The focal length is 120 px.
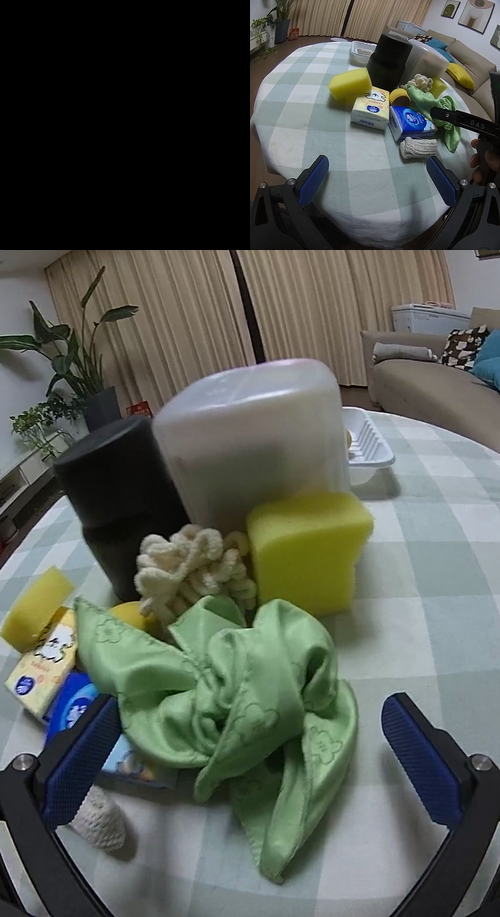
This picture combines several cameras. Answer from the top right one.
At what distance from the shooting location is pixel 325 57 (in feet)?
0.956

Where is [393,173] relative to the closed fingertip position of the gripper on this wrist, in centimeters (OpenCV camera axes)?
(2.1, 2.8, 0.6)

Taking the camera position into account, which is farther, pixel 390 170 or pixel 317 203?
pixel 390 170

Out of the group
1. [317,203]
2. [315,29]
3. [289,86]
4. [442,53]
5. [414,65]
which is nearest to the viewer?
[317,203]

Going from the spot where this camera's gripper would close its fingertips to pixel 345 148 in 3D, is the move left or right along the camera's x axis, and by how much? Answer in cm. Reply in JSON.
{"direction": "left", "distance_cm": 3.8}

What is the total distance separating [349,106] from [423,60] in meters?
0.173

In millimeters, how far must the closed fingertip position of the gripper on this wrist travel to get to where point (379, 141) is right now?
34

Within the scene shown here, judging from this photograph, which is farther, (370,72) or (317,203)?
(370,72)

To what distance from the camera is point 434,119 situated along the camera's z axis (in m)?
0.176

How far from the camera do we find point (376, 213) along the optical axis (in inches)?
3.97

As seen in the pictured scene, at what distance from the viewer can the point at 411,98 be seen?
0.183 m

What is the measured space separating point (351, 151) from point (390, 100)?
10.2 cm

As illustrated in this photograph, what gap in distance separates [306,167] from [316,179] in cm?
3.9

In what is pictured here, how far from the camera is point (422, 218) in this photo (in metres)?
0.105

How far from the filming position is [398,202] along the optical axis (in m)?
0.114

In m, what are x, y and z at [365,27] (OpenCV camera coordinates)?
(-0.243, -2.222, 2.049)

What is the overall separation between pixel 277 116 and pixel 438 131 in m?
0.286

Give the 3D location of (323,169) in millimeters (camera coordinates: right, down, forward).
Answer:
(-48, 43, 99)

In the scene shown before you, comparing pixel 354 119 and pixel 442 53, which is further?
pixel 442 53

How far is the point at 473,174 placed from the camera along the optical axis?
0.546ft

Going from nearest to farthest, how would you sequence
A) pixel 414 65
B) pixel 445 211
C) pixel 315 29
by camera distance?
1. pixel 445 211
2. pixel 414 65
3. pixel 315 29

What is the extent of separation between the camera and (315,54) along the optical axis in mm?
290

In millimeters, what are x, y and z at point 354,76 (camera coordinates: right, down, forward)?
(-30, -72, 164)

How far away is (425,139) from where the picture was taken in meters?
0.189

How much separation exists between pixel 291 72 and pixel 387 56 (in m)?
0.219

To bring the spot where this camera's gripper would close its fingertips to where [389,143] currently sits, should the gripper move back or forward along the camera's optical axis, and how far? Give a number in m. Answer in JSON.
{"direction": "forward", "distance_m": 0.033}

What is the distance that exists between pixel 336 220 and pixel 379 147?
10.8cm
